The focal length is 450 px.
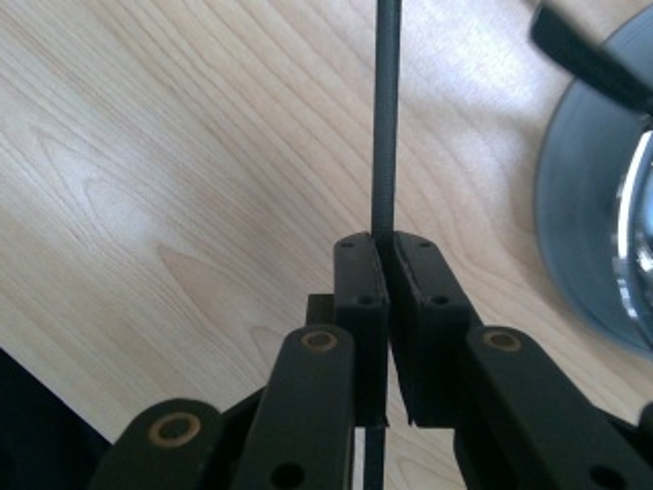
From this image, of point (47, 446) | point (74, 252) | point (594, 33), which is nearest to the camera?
point (594, 33)

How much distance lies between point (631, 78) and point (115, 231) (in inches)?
7.87

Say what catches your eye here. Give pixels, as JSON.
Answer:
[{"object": "rod", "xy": [384, 123]}]

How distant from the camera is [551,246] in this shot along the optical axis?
7.17 inches

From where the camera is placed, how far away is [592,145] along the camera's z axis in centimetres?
17.1

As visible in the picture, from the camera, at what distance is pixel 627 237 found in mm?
133

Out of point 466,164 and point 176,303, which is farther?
point 176,303

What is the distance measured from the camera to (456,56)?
0.564 feet

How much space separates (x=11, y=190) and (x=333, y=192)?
0.481 feet

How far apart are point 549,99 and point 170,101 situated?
6.09 inches

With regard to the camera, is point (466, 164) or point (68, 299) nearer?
point (466, 164)

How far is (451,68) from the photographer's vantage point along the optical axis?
17.3cm

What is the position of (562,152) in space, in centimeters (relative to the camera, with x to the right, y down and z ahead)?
(9.4, -3.7, 17.2)

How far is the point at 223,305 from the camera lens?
0.207m

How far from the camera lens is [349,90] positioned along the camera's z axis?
17.9 cm

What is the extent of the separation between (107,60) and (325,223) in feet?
0.371

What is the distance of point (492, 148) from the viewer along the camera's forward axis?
179mm

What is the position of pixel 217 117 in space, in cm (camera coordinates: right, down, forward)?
(-4.6, -5.3, 18.7)
